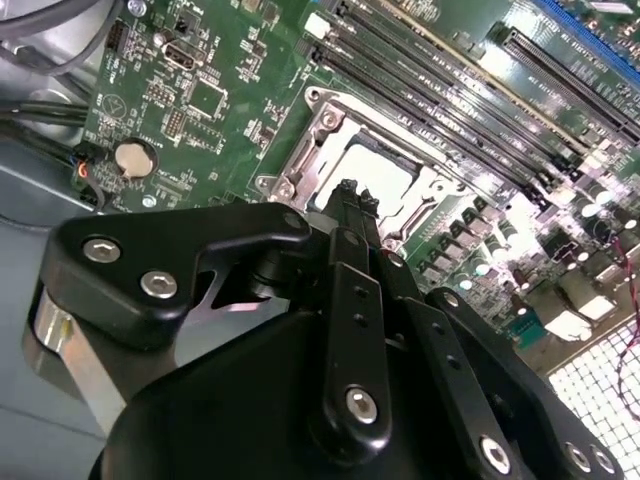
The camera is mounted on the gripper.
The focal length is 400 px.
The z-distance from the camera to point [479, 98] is 0.189 m.
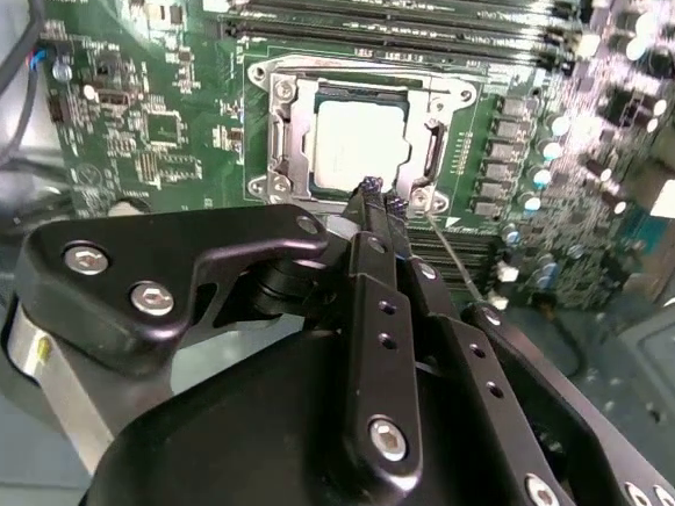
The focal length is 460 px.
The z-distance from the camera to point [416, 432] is 0.066 m.
